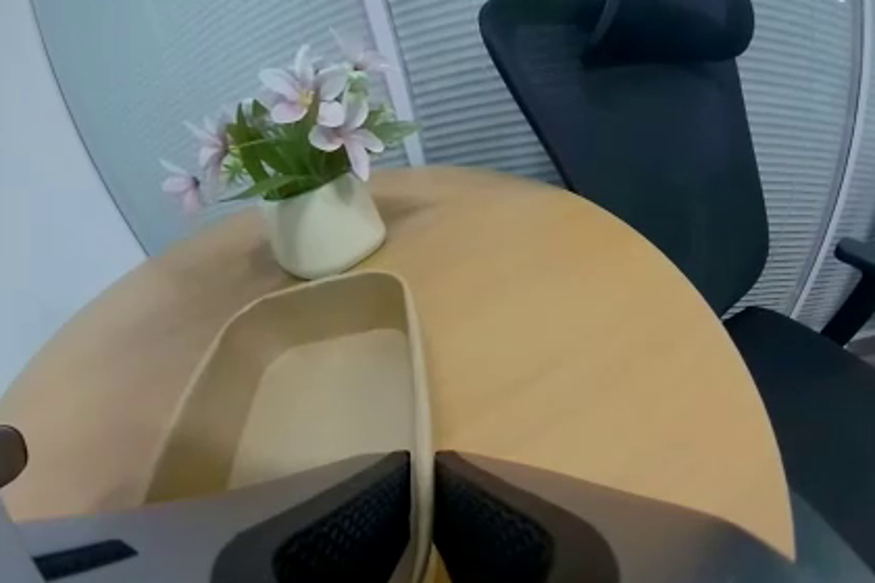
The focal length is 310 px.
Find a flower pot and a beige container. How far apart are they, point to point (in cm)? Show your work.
Flower pot: pixel (319, 230), depth: about 25.0 cm
Beige container: pixel (284, 379), depth: about 16.3 cm
Gap in the image plane: about 10.2 cm
Depth gap = 25.0 - 16.3 = 8.7 cm
Distance = sqrt(gap in the image plane^2 + depth gap^2) = sqrt(10.2^2 + 8.7^2) = 13.4 cm
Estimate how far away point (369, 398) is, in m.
0.150
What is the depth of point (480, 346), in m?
0.170
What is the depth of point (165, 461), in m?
0.113
